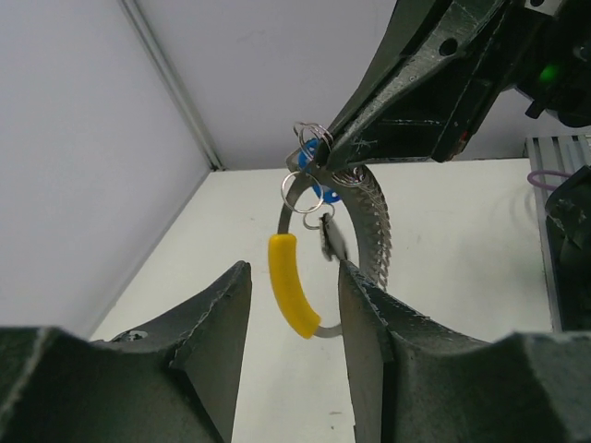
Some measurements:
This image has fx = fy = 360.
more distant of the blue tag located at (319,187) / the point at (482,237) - The point at (482,237)
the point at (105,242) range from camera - 70 centimetres
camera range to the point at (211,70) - 78 centimetres
